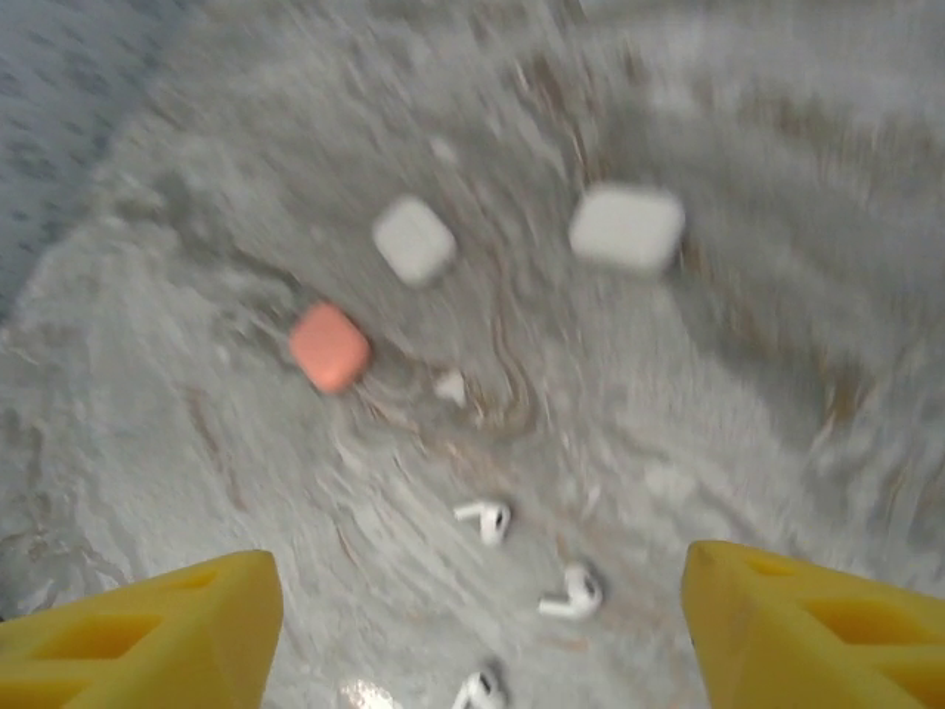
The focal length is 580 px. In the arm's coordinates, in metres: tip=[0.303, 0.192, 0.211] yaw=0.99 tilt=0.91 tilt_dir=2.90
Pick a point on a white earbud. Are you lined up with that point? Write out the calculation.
White earbud: at (493, 516)
Spot straight below the gripper: (658, 585)
Gap right in the picture ≈ -0.074 m
Gap up in the picture ≈ 0.035 m
Picture right, in the arm's axes = (cos(yaw), sin(yaw)) = (cos(0.99), sin(0.99)) = (0.549, 0.836)
Picture up, in the arm's axes = (-sin(yaw), cos(yaw)) = (-0.836, 0.549)
Move = gap right · picture right + gap up · picture up = -0.074 · (0.549, 0.836) + 0.035 · (-0.836, 0.549) = (-0.070, -0.043) m
Target = tip + move = (0.303, 0.192) + (-0.070, -0.043) = (0.233, 0.149) m
Length of the move = √((-0.070)² + (-0.043)²) = 0.082 m
Lined up (within 0.02 m)? 0.082 ≥ 0.02, so no
